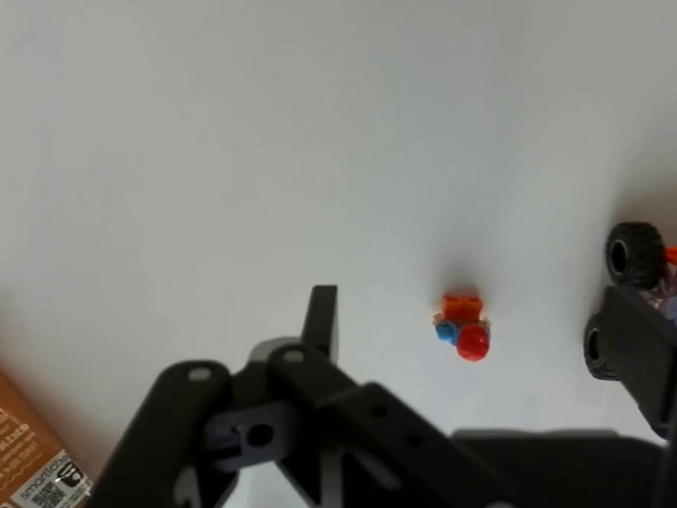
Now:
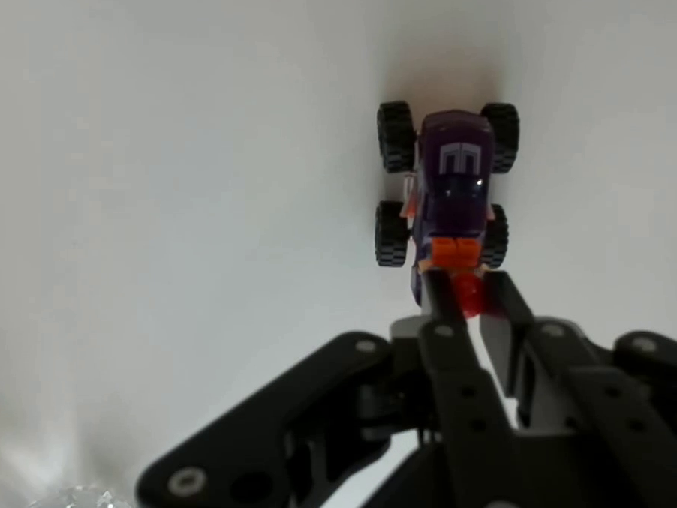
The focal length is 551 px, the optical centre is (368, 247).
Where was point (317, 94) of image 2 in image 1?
[552, 207]
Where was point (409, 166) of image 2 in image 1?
[651, 286]
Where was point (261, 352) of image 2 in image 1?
hidden
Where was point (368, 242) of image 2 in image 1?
[577, 352]
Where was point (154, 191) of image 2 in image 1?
[374, 286]
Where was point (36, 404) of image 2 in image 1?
hidden
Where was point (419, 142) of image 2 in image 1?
out of view
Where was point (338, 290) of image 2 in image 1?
[534, 393]
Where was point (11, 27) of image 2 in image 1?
[267, 122]
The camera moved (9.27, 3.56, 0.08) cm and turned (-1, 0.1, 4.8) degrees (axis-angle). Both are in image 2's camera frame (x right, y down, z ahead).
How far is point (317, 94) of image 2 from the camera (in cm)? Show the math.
Match in image 1: (552, 207)
Lens distortion: small
Without the rotation = (552, 207) rotated by (1, -0.1, -4.8) degrees = (547, 182)
Parallax in x = 547 - 317 = 230 px
Pixels from centre = 547 - 368 = 179 px
Depth = (focal length * move right - pixels from centre * move ahead) / parallax = (551 * 9.27 - 179 * 0.08) / 230 = (5107.77 - 14.32) / 230 = 5093.45 / 230 = 22.1 cm
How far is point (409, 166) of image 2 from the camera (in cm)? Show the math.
Match in image 1: (651, 286)
Lens distortion: small
Without the rotation = (651, 286) rotated by (1, -0.1, -4.8) degrees = (651, 253)
Parallax in x = 651 - 409 = 242 px
Pixels from centre = 651 - 368 = 283 px
Depth = (focal length * move right - pixels from centre * move ahead) / parallax = (551 * 9.27 - 283 * 0.08) / 242 = (5107.77 - 22.64) / 242 = 5085.13 / 242 = 21.0 cm
